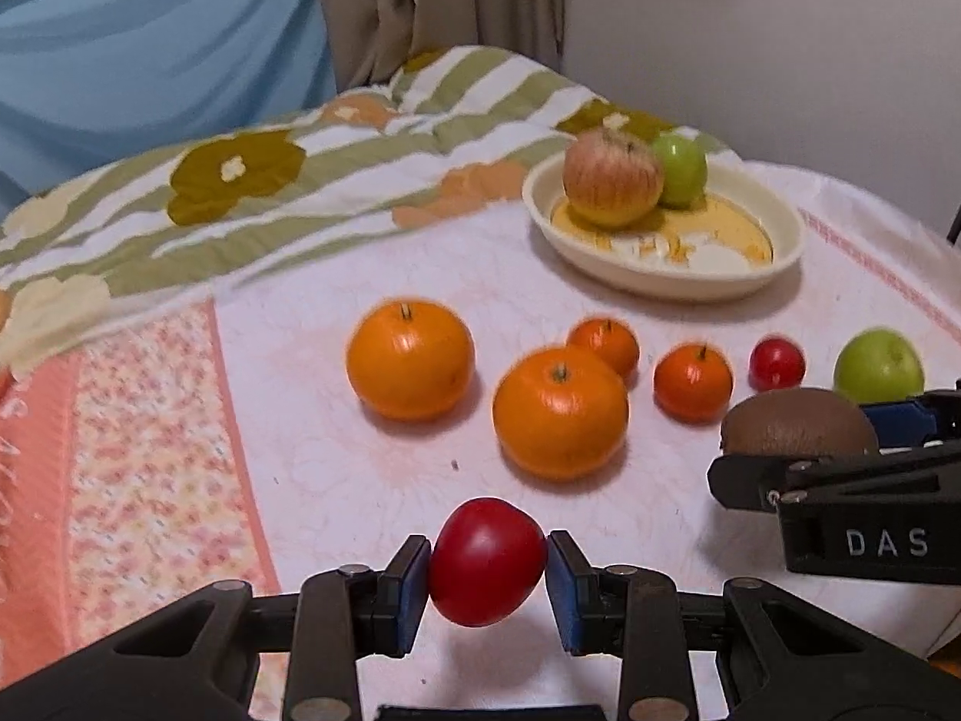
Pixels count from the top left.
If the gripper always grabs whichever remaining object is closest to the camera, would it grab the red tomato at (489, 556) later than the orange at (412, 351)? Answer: no
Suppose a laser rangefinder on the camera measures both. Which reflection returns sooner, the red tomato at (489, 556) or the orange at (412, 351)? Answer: the red tomato
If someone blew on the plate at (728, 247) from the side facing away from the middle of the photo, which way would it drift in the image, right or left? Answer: left
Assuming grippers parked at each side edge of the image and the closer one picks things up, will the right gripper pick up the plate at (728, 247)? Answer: yes
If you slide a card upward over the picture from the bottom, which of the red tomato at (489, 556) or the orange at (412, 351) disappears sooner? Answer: the red tomato
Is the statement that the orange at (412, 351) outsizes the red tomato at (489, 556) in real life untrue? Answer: no
